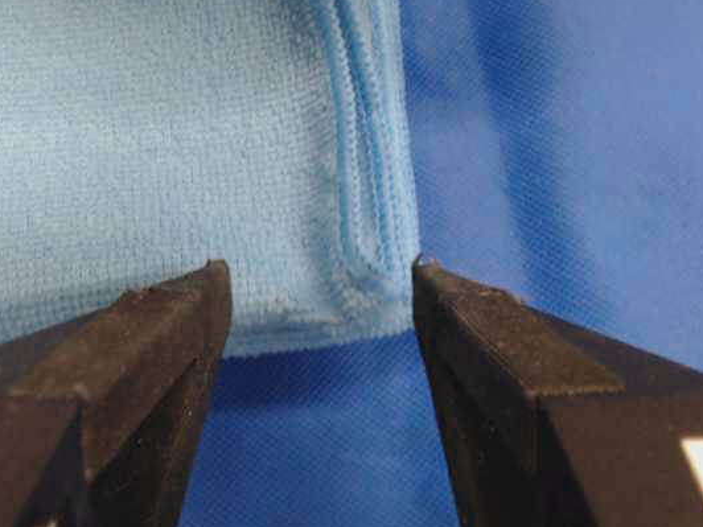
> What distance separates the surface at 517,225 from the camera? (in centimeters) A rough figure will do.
19 centimetres
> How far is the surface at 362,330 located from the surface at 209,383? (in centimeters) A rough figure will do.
4 centimetres
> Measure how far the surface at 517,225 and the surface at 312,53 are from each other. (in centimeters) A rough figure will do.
6 centimetres
